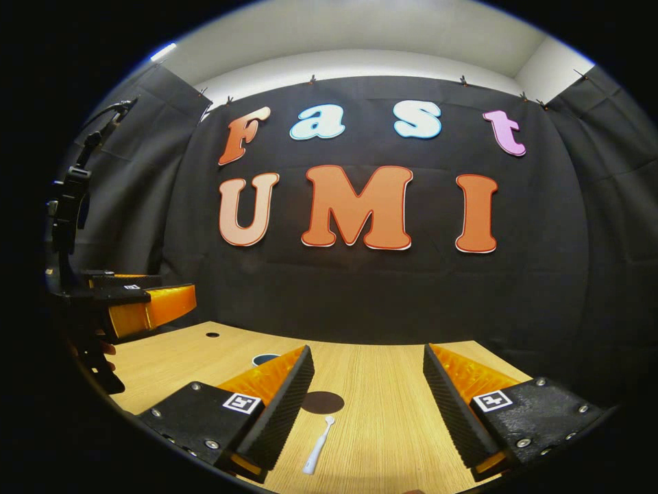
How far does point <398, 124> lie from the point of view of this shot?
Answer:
roughly 684 millimetres
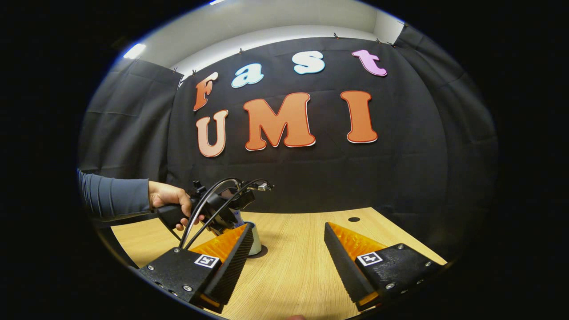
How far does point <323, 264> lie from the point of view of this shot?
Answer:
roughly 273 millimetres
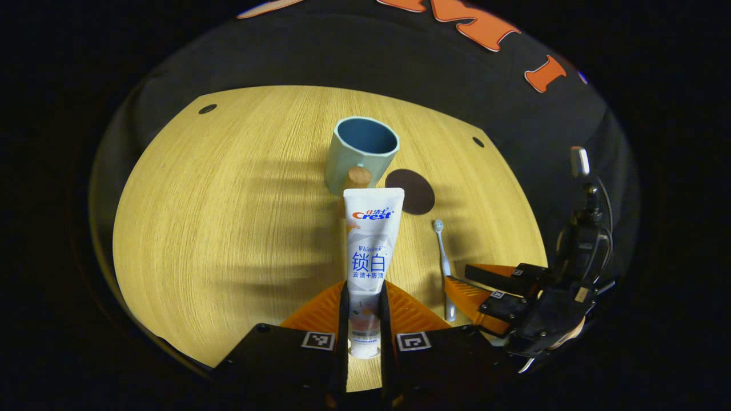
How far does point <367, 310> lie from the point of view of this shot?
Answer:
roughly 122 millimetres
